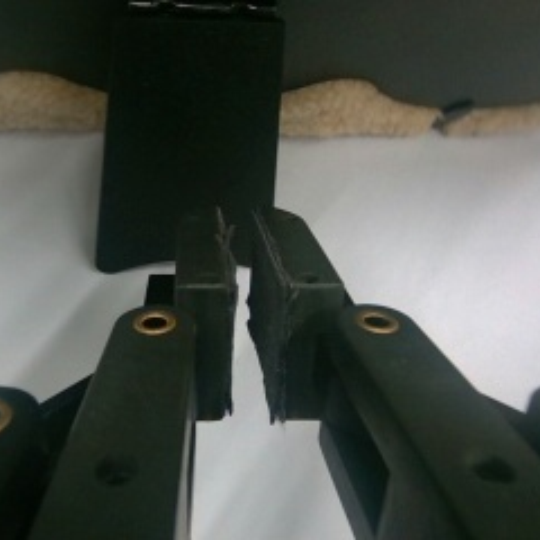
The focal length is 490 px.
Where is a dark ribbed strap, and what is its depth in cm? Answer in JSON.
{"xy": [194, 136], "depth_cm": 14.8}
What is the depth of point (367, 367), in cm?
6.7
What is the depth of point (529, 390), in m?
0.15
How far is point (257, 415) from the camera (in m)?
0.14
